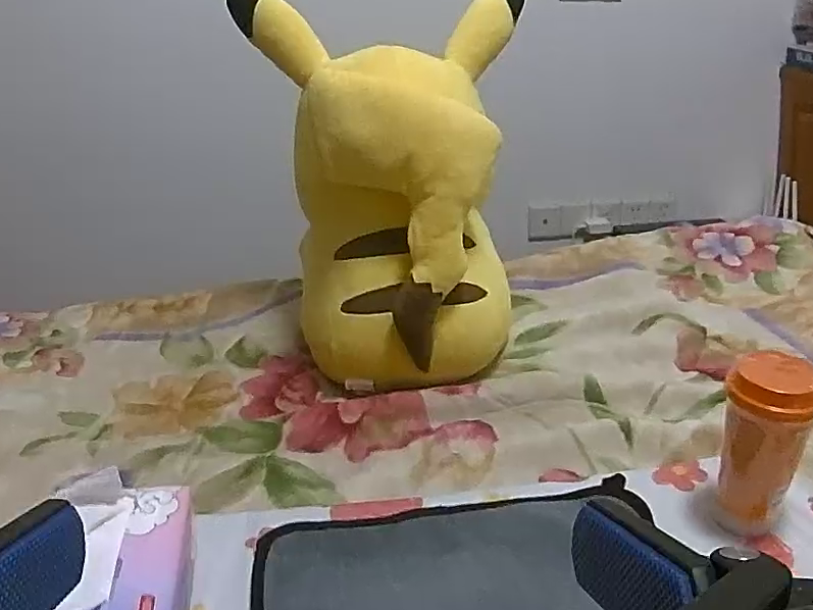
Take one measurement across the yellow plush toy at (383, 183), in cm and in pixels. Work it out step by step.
Physical span ≈ 36.3 cm
Endpoints: (378, 46), (391, 388)
Apparent span = √((391 - 378)² + (388 - 46)²) = 342 px
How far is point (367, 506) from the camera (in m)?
0.61
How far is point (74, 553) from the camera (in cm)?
13.4
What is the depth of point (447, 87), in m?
0.76
